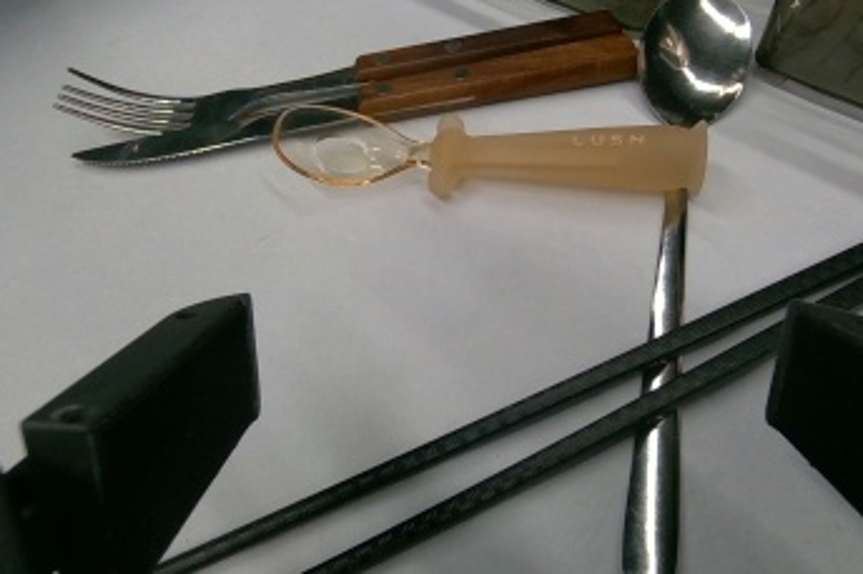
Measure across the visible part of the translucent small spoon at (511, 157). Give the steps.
Real span ≈ 13.7 cm
Edges: (274, 145), (702, 168)
Span in pixels = sqrt((702 - 274)^2 + (168 - 145)^2) = 429 px
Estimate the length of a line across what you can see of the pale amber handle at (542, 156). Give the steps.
Real span ≈ 7.8 cm
Edges: (430, 156), (706, 156)
Span in pixels = 706 - 430 = 276 px
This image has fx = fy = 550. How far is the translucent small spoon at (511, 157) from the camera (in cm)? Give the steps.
Depth = focal length * real span / span in pixels = 550 * 13.7 / 429 = 17.6 cm
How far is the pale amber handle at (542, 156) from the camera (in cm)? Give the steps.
Depth = focal length * real span / span in pixels = 550 * 7.8 / 276 = 15.5 cm
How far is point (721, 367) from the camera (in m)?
0.12
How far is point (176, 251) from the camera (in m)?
0.17
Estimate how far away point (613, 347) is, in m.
0.13
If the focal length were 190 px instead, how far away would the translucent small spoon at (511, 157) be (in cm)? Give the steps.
Depth = focal length * real span / span in pixels = 190 * 13.7 / 429 = 6.1 cm
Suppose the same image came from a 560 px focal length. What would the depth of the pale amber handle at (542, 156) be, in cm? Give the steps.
Depth = focal length * real span / span in pixels = 560 * 7.8 / 276 = 15.8 cm
